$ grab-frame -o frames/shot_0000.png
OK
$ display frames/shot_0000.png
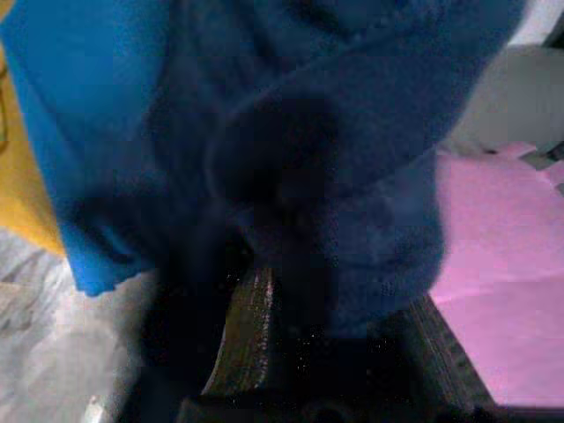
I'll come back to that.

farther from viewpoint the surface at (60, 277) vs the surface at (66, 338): surface at (60, 277)
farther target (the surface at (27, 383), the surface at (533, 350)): surface at (27, 383)
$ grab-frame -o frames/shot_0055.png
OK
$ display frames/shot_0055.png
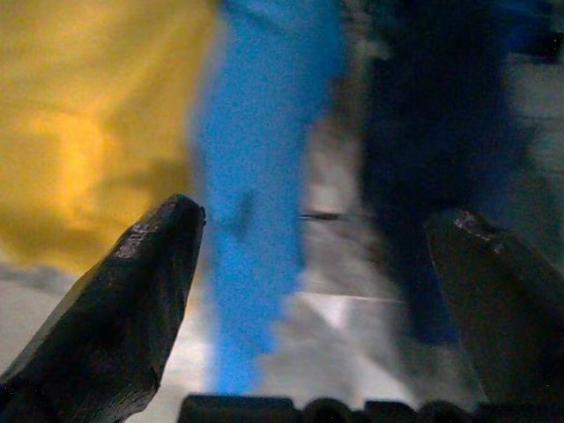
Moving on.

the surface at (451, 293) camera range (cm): 9.3
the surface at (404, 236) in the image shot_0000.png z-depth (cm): 5.9
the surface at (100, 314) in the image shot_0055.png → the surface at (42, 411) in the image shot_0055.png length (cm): 1.5
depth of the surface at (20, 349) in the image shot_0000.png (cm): 77.8
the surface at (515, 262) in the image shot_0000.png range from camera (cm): 44.6
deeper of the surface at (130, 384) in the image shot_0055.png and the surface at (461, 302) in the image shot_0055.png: surface at (461, 302) in the image shot_0055.png
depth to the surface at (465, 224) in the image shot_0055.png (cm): 8.6
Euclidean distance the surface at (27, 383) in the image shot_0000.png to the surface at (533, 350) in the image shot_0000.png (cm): 88.6
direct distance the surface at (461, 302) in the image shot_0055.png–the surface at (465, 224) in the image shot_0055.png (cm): 1.9
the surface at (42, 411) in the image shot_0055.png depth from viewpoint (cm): 5.2
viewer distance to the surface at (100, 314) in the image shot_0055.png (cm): 5.9
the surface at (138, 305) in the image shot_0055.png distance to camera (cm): 6.4
